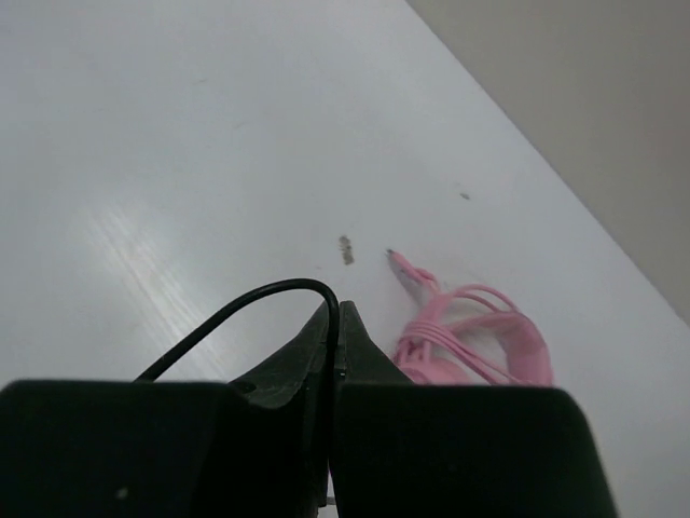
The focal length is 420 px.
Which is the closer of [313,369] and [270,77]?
[313,369]

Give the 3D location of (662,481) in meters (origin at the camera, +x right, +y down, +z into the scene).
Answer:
(0.330, 0.242, 0.449)

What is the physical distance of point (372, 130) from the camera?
494 mm

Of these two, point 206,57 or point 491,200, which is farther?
point 491,200

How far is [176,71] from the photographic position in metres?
0.445

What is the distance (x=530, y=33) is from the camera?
48.1 centimetres

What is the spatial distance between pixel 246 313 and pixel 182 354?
6.3 centimetres

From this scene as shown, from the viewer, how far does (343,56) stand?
519 millimetres

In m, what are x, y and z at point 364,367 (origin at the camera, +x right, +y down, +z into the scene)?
(0.002, 0.023, 0.087)

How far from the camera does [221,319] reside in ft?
1.215

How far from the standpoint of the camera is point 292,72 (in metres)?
0.488

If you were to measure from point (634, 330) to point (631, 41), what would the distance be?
1.059ft

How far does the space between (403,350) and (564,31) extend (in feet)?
1.259

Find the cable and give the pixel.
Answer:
(232, 311)

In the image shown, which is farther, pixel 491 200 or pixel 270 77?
pixel 491 200

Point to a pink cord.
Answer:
(474,338)

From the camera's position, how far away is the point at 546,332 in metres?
0.469

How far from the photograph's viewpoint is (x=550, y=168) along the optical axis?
557 mm

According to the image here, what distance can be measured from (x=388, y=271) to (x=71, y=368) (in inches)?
11.40
